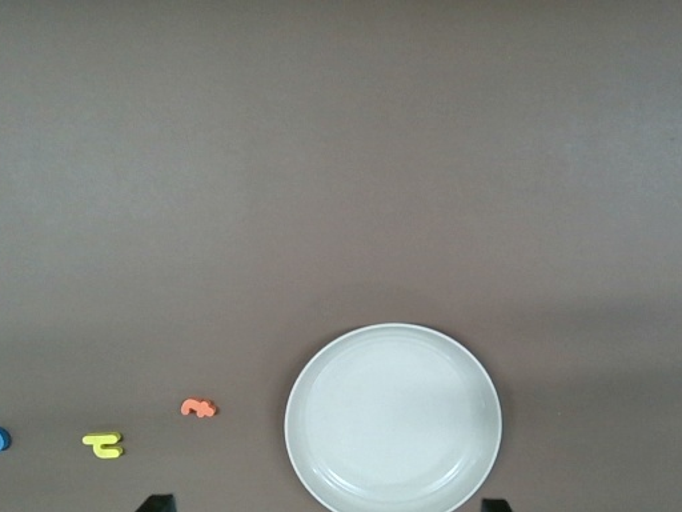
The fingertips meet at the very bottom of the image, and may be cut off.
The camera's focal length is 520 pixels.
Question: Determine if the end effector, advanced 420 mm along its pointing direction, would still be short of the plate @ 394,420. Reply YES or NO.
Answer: NO

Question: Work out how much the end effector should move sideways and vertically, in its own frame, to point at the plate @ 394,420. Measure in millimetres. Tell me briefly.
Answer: The gripper should go 40 mm right and 71 mm down.

